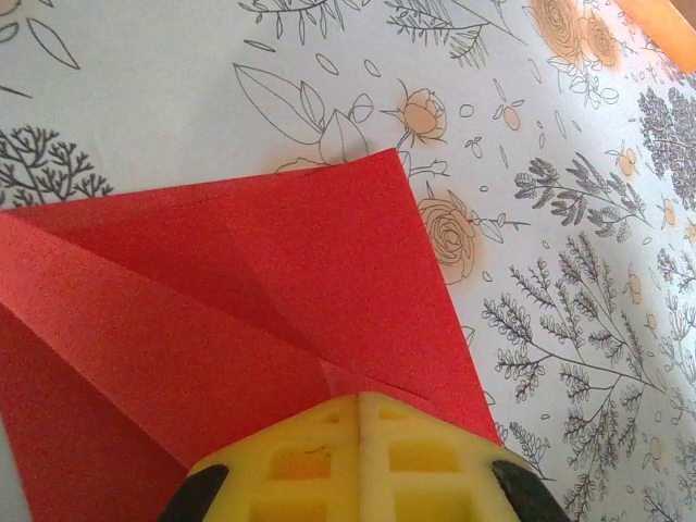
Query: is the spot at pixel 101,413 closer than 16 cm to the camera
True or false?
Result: true
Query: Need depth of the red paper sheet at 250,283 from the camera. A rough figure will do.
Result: roughly 9 cm
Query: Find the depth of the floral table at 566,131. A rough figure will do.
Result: roughly 18 cm
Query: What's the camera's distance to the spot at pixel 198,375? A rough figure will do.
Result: roughly 8 cm
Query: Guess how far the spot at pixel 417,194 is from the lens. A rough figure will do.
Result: roughly 12 cm
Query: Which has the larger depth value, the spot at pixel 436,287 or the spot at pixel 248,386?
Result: the spot at pixel 436,287
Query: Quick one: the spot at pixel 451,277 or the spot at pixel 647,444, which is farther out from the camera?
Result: the spot at pixel 647,444
